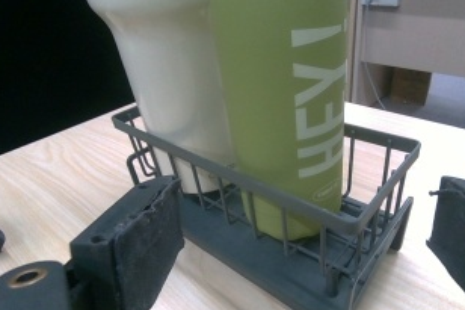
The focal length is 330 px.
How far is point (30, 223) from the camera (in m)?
0.327
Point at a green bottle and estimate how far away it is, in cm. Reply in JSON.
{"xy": [280, 26], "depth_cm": 14.4}
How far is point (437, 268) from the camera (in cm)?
25.3
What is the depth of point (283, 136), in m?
0.172
